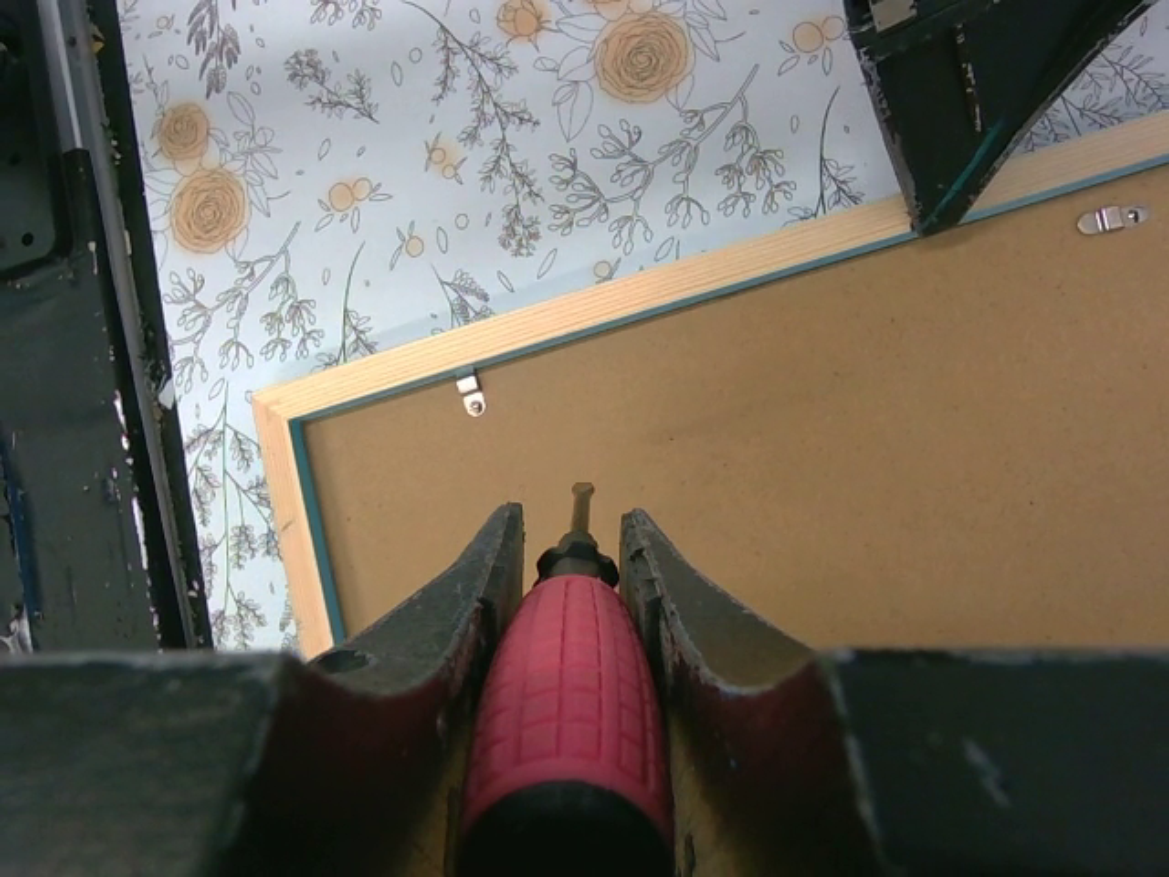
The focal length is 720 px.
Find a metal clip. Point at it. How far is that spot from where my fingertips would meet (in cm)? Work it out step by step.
Where the fingertips would meet: at (571, 525), depth ≈ 14.9 cm
Metal clip: at (1102, 220), depth ≈ 24.4 cm
Ahead = object depth - fingertip depth = 24.4 - 14.9 = 9.5 cm
Right of the fingertips ≈ 18.2 cm
Down from the fingertips ≈ -9.4 cm
Distance = √(ahead² + right² + down²) = √(9.5² + 18.2² + (-9.4)²) = 22.6 cm
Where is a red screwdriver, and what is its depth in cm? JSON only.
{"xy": [567, 793], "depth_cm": 7.4}
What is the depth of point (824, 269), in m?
0.261
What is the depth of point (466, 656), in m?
0.077
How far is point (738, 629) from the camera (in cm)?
8.6
